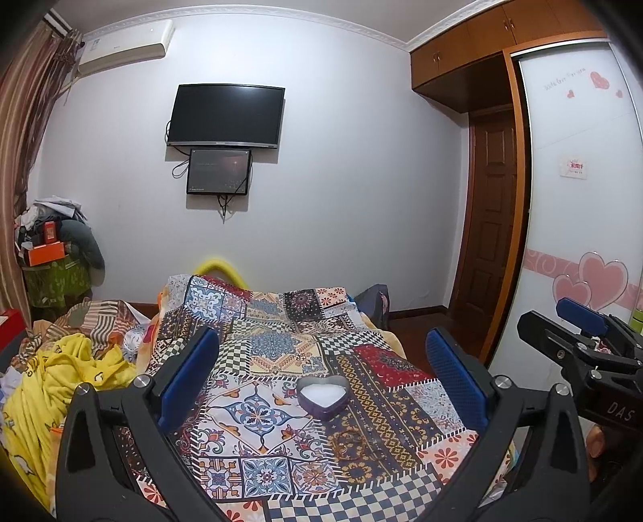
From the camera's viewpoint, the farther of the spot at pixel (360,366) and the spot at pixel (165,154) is the spot at pixel (165,154).
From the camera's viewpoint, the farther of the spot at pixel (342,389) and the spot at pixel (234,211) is the spot at pixel (234,211).
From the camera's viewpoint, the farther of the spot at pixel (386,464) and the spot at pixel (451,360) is the spot at pixel (386,464).
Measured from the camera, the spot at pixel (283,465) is 241 millimeters away.
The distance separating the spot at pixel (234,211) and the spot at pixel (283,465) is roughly 1493 millimeters.
